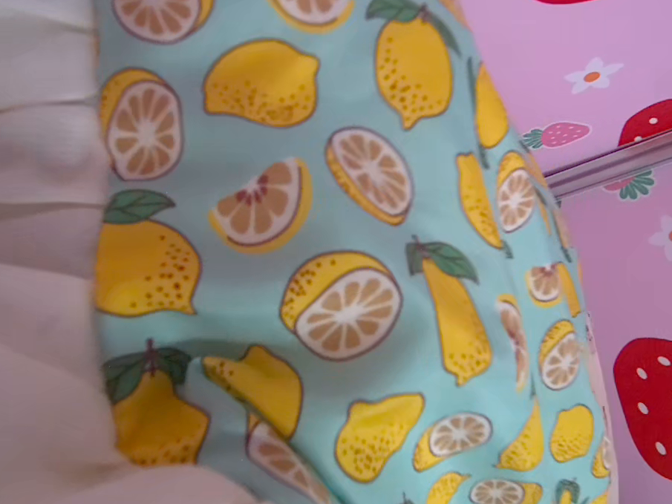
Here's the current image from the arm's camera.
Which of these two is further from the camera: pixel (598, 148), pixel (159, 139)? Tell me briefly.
Pixel (598, 148), I'd say.
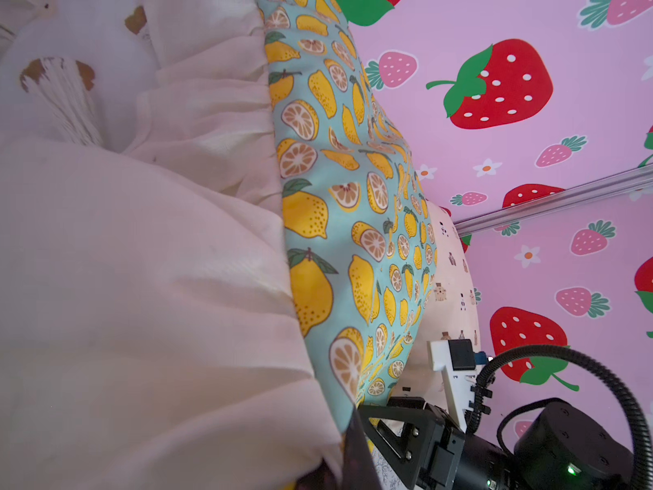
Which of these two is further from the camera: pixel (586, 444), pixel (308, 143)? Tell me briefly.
Pixel (586, 444), I'd say.
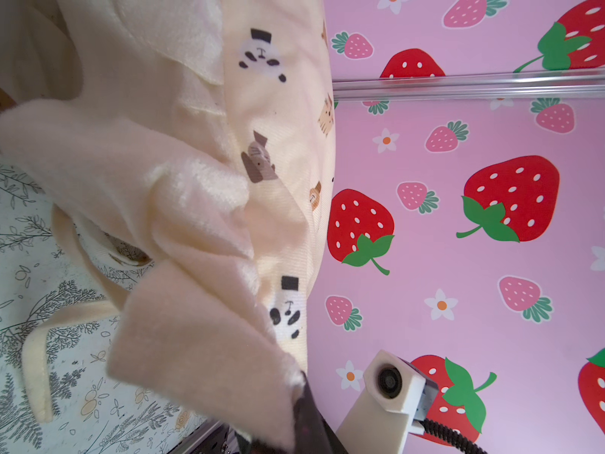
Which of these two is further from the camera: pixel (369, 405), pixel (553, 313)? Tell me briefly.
Pixel (553, 313), I'd say.
